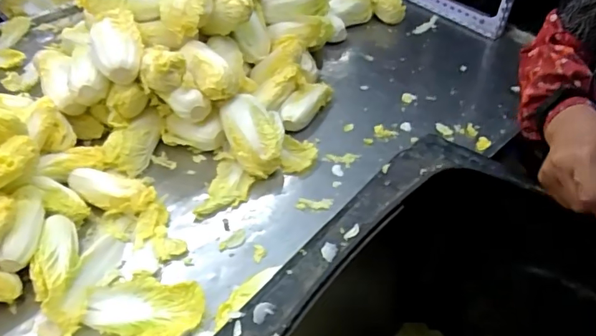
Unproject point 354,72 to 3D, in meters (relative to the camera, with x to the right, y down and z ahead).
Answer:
(0.139, -0.234, 1.197)

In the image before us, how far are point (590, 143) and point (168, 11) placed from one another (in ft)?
2.37

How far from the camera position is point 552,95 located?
0.64 meters

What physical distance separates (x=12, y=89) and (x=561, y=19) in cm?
108.2

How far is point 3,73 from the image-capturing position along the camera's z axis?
3.757 ft

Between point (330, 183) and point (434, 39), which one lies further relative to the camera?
point (434, 39)

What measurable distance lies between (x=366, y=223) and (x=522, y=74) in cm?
33.6

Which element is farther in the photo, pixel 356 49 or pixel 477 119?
pixel 356 49

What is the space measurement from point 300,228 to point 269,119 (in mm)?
216

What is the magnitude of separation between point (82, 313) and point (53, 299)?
44 millimetres

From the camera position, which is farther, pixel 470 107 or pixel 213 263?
pixel 470 107

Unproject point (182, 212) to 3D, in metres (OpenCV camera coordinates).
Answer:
(-0.199, 0.076, 0.843)

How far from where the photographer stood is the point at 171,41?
95.3 centimetres

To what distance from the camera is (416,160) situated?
719 millimetres

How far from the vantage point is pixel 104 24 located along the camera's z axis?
883 millimetres

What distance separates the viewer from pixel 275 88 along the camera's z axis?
3.287 feet

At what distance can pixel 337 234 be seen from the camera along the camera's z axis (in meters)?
0.61

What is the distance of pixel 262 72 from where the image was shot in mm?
1056

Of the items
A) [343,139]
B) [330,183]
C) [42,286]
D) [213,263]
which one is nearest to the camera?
[42,286]

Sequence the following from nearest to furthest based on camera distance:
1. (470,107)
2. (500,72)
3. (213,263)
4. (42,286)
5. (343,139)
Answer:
1. (42,286)
2. (213,263)
3. (343,139)
4. (470,107)
5. (500,72)

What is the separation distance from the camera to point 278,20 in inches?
44.60

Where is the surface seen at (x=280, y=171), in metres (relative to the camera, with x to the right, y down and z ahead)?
(-0.033, 0.006, 0.910)

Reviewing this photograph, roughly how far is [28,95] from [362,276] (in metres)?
0.79
